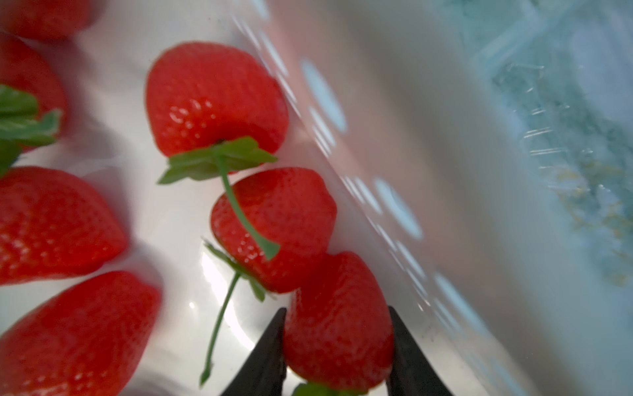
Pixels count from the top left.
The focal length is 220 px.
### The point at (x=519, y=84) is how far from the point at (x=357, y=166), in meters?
0.081 metres

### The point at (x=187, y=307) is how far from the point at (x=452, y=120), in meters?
0.144 metres

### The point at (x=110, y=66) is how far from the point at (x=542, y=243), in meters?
0.202 metres

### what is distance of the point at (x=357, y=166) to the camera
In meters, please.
0.099 metres

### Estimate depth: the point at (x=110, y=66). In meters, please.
0.086 metres

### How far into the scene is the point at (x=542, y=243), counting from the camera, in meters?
0.107 metres

